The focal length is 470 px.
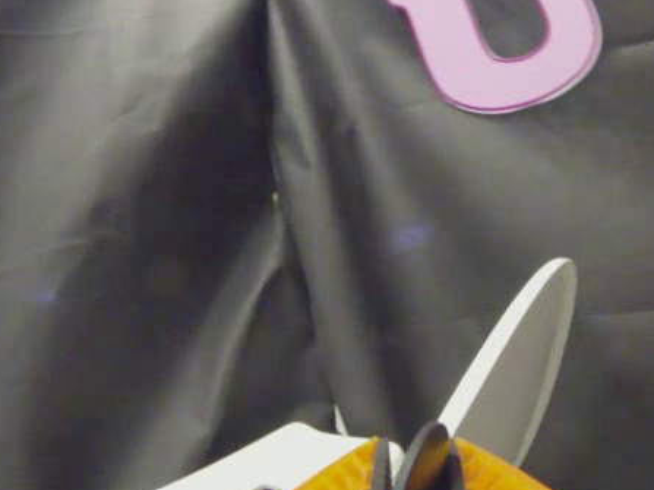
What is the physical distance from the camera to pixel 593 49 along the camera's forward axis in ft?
1.38

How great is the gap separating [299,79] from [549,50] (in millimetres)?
363

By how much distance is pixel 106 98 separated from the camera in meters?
0.57

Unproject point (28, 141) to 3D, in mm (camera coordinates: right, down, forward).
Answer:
(-400, -145, 507)

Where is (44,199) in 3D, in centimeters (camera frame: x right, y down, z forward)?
(-35.5, -5.8, 50.2)

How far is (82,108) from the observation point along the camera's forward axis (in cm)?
55.0

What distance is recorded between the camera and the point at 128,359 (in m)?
0.51

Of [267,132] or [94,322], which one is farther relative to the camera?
[267,132]

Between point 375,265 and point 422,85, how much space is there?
0.28 m

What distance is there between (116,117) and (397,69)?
38.8cm

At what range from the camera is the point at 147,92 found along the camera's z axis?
0.60m

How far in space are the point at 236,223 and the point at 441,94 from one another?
336 millimetres

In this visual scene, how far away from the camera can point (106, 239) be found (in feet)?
1.74

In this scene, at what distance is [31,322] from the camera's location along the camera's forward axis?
45.6 cm

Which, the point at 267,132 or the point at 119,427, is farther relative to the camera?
the point at 267,132

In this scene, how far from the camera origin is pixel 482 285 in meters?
0.54

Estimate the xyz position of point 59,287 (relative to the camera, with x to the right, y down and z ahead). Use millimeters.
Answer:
(-320, 58, 486)

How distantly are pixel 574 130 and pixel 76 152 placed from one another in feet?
1.98

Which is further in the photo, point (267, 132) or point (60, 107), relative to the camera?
point (267, 132)

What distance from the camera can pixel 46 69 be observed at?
0.54 m

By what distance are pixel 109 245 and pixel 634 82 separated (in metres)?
0.64
